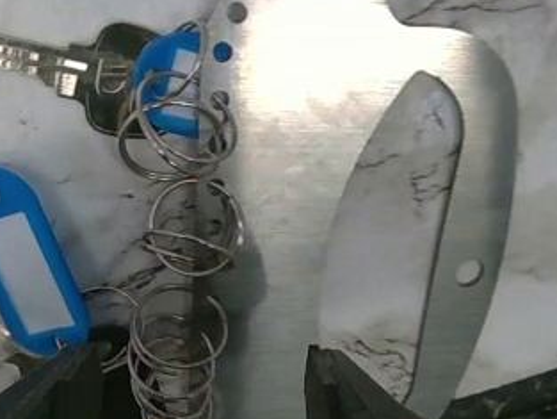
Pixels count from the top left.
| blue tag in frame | yes |
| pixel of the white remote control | no white remote control in view |
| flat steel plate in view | yes |
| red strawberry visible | no |
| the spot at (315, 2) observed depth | 15.8 cm |
